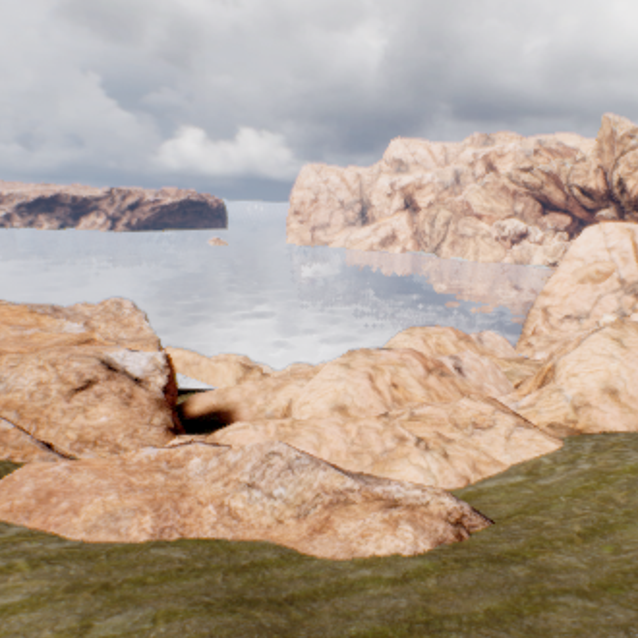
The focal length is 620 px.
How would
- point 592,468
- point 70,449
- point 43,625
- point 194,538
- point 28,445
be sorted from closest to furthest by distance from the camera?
point 43,625
point 194,538
point 592,468
point 28,445
point 70,449

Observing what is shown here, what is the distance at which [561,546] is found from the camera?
16350mm

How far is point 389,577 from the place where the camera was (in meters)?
14.6

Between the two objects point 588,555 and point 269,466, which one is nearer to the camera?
point 588,555

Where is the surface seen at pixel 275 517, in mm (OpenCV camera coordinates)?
(-1303, 6374, 19683)

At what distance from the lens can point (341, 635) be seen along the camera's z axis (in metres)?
10.7

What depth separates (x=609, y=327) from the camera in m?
36.0

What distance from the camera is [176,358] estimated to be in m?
67.6

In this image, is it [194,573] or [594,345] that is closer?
[194,573]

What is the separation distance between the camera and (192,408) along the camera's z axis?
50.3 metres

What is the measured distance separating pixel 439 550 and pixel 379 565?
2067mm

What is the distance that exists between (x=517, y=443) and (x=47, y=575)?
64.1 feet

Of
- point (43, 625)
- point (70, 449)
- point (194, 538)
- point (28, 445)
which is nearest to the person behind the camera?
point (43, 625)

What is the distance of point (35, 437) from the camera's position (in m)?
35.3

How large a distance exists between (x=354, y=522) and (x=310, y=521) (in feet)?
5.03

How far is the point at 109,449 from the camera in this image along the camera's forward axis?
1391 inches

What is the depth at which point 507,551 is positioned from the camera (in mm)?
16245

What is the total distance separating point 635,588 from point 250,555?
9.89m

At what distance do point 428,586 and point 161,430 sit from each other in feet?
86.2

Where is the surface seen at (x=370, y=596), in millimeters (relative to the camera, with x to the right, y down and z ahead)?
(1151, 6065, 13121)

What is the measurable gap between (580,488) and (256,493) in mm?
11572

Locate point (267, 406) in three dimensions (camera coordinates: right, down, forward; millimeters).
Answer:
(-3664, 6842, 47356)

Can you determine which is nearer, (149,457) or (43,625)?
(43,625)
